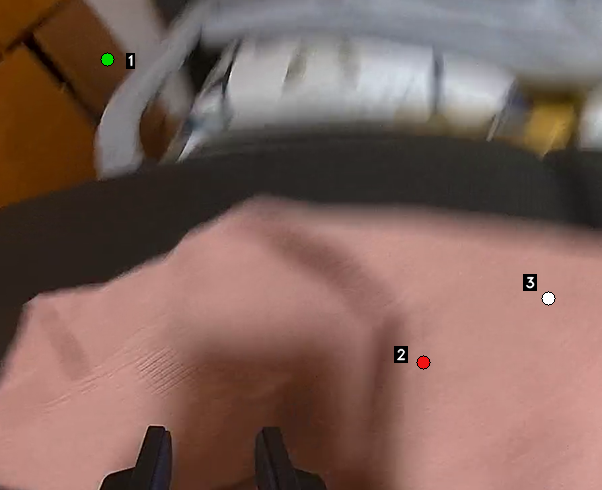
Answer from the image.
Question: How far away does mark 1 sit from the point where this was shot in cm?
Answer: 115.5 cm.

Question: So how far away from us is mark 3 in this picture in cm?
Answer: 16.5 cm.

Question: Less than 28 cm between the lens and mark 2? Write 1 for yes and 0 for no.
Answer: 1

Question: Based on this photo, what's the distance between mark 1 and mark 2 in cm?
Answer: 136.2 cm.

